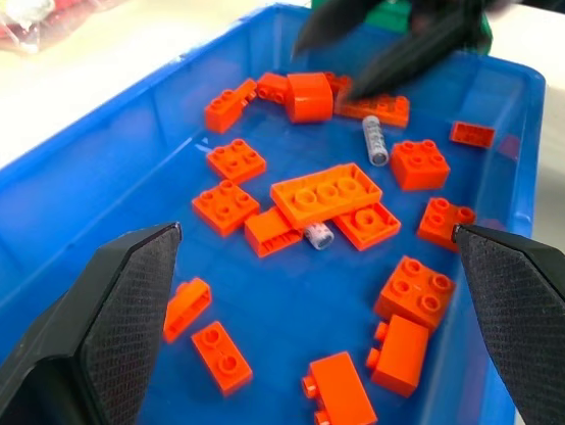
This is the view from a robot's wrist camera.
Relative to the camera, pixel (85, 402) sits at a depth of 6 centimetres.
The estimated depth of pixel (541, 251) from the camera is 7 centimetres.
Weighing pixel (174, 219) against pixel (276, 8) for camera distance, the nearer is pixel (174, 219).
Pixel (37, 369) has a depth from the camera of 5 centimetres.
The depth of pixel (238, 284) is 22 centimetres.
